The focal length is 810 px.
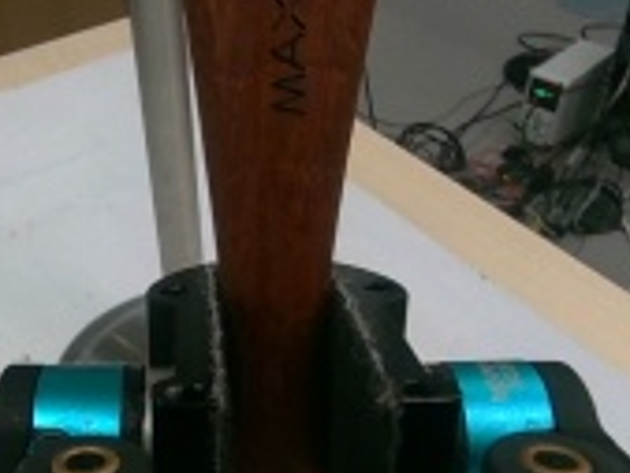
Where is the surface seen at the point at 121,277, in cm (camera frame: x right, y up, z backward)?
(-11.6, -2.4, -47.4)

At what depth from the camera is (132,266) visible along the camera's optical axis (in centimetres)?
48.3

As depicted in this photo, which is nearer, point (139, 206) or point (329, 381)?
point (329, 381)

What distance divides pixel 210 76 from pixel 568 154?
1740mm

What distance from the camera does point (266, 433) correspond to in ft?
0.308

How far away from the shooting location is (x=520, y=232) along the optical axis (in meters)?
0.524

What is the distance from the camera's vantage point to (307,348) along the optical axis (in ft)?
0.304

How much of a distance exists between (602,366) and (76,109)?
42.4cm

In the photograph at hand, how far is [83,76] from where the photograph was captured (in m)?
0.677

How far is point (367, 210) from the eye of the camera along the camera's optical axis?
53.3 cm

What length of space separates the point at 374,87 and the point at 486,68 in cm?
29.0

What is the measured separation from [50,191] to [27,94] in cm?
14.8

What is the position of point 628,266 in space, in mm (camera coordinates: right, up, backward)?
(541, -57, -1528)

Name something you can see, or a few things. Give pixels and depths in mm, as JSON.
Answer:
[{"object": "wooden spoon", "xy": [273, 65], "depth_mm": 78}]

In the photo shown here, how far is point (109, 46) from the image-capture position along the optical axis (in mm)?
746

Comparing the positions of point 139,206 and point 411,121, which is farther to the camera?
point 411,121

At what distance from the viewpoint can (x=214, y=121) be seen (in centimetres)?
8.1

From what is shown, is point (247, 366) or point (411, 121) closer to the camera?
point (247, 366)
